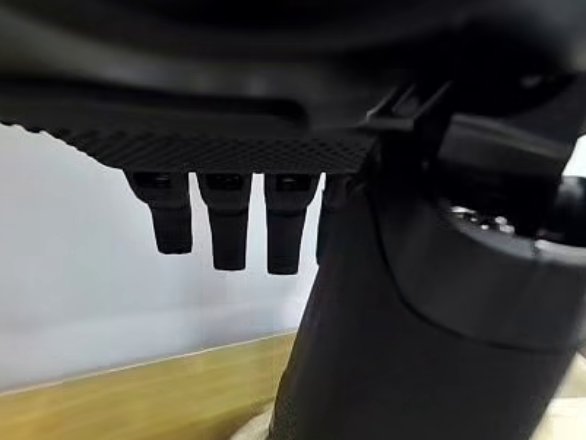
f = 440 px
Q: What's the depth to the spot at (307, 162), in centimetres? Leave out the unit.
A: 7.9
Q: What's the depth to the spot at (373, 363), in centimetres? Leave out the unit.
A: 6.4
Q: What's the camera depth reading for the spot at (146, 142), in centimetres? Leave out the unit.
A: 7.5
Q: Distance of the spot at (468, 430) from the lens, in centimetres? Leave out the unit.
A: 6.4
